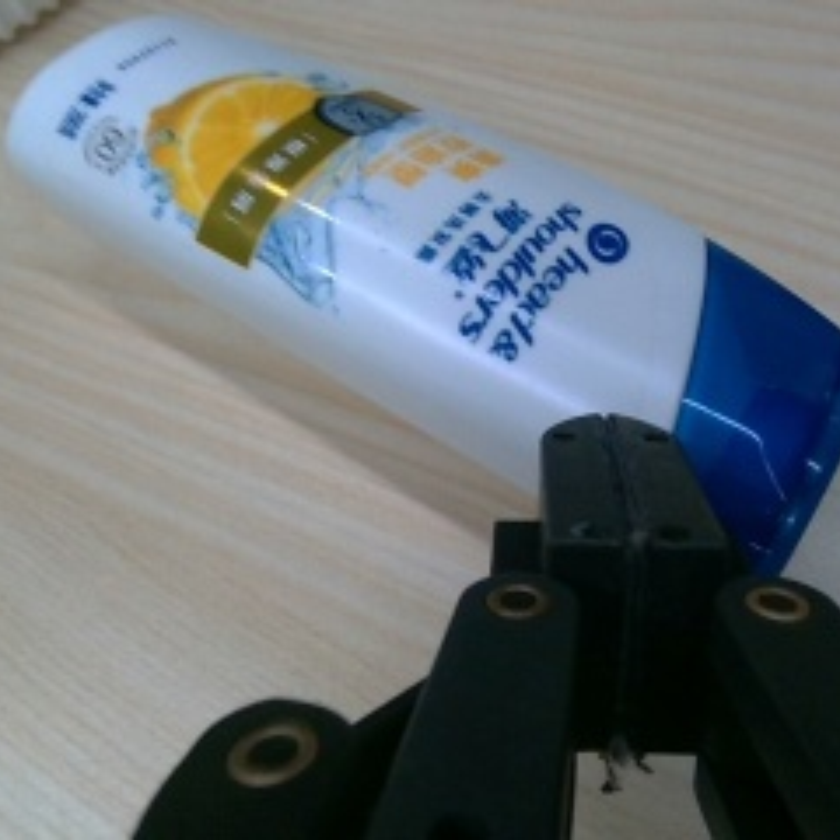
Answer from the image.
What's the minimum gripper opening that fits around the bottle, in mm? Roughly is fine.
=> Approx. 51 millimeters.
